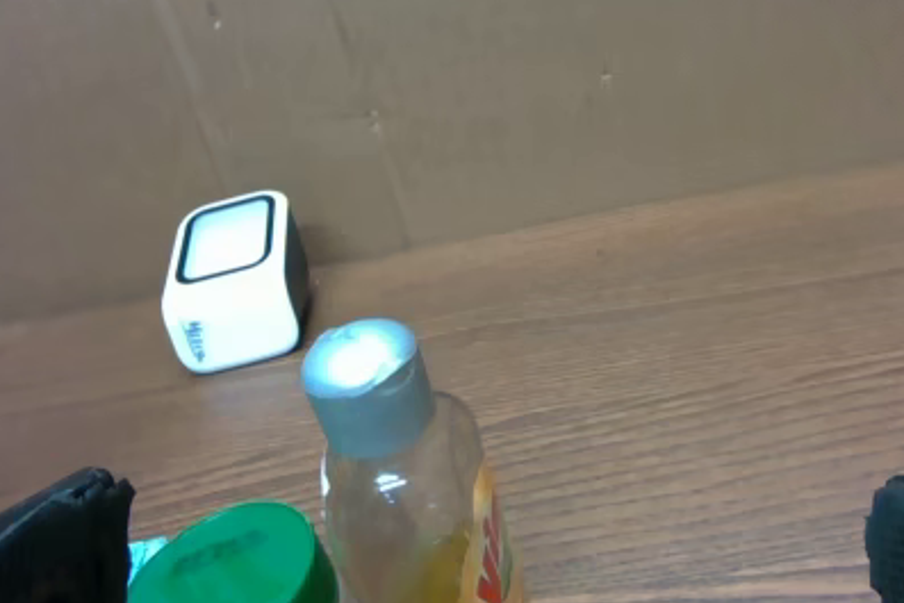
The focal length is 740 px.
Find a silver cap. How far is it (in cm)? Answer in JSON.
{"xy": [365, 376], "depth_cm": 18.3}
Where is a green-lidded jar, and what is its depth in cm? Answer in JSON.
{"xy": [233, 592], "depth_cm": 23.3}
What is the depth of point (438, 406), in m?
0.201
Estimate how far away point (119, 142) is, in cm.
64.0
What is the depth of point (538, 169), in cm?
62.3
